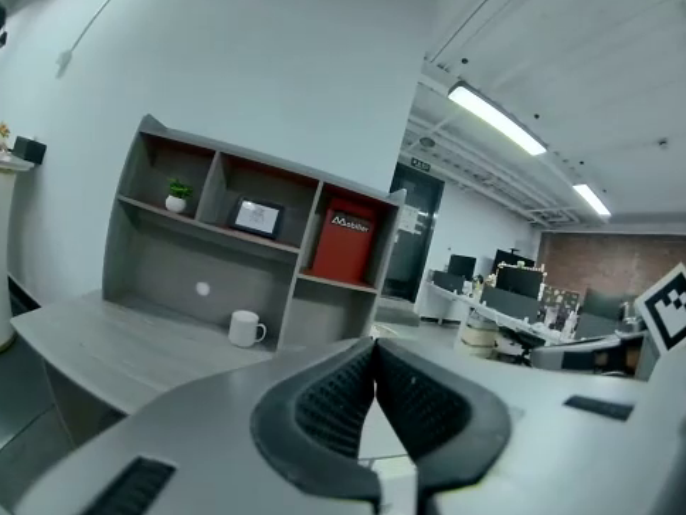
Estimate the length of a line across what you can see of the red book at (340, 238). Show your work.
Real size ≈ 18.3 cm
Opposite edges: (320, 233), (372, 246)
Size in pixels = sqrt((372 - 320)^2 + (246 - 233)^2) = 54 px
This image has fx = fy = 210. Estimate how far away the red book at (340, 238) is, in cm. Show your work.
Depth = focal length * real size / size in pixels = 210 * 18.3 / 54 = 71.2 cm
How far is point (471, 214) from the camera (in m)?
4.068
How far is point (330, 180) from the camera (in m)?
0.603
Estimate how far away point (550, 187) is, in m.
3.163
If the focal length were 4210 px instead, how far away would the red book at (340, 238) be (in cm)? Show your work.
Depth = focal length * real size / size in pixels = 4210 * 18.3 / 54 = 1426.7 cm
